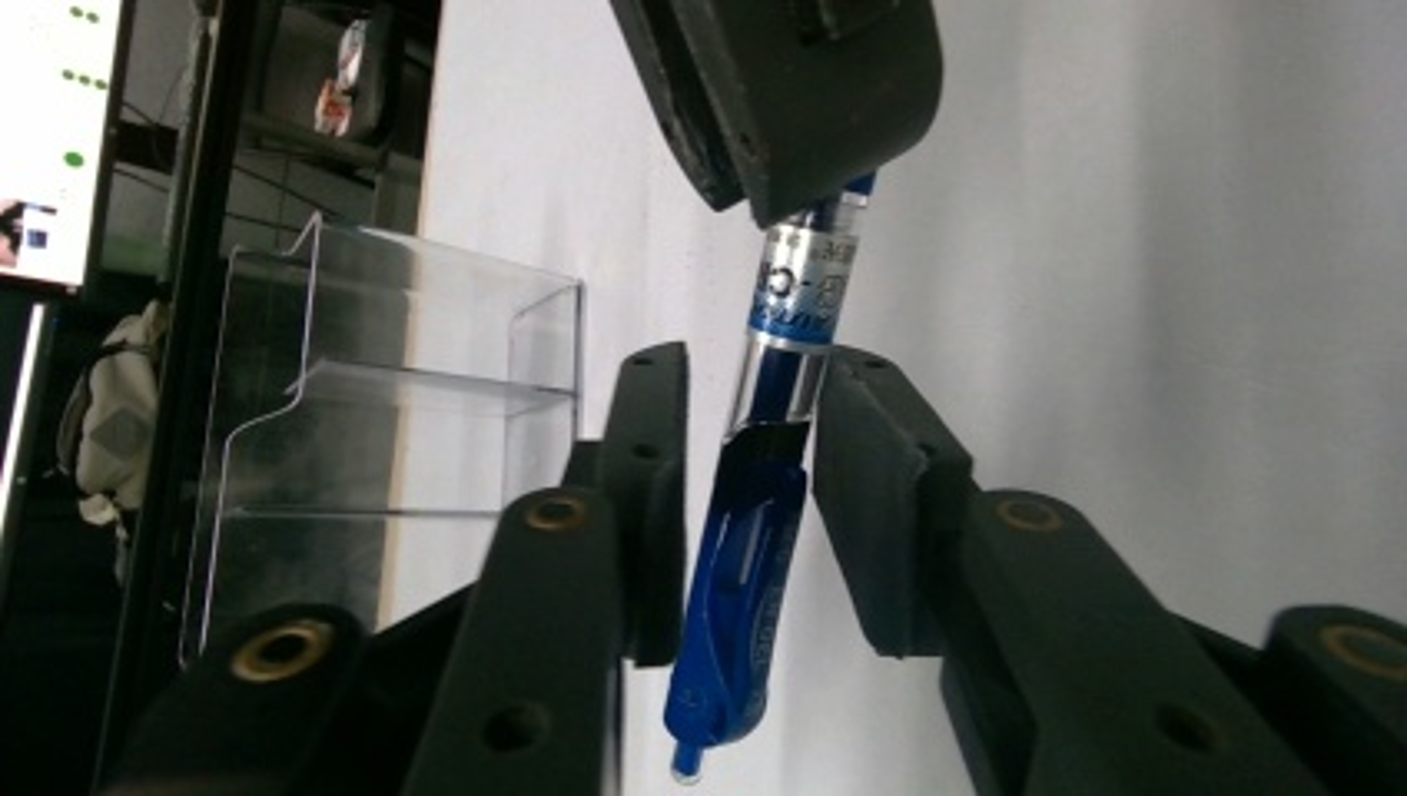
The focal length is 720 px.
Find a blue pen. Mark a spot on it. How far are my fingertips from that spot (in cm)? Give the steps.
Where the fingertips would meet: at (765, 446), depth ≈ 11.4 cm
Blue pen: at (715, 704), depth ≈ 10.9 cm
Ahead = object depth − fingertip depth = 10.9 − 11.4 = -0.5 cm
Right of the fingertips ≈ -0.8 cm
Down from the fingertips ≈ 3.9 cm
Total distance = √(ahead² + right² + down²) = √((-0.5)² + (-0.8)² + 3.9²) = 4.0 cm
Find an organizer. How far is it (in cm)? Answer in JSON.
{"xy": [393, 399], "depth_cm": 20.7}
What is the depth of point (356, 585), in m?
0.194
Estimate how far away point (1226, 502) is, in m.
0.102
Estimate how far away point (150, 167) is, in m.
1.357
